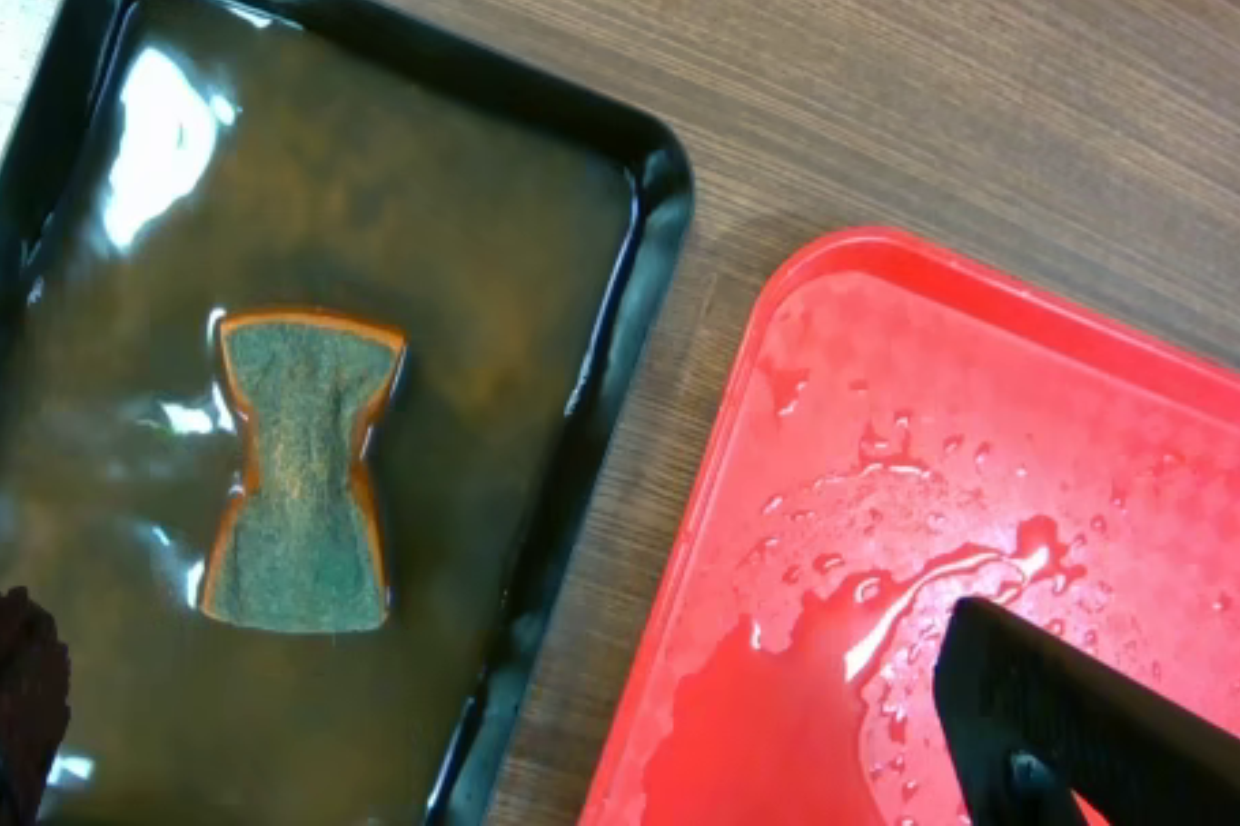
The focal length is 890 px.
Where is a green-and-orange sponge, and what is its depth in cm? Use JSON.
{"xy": [303, 472], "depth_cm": 25.8}
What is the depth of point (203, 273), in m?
0.28
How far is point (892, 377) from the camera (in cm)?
32.2
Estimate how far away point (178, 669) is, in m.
0.28
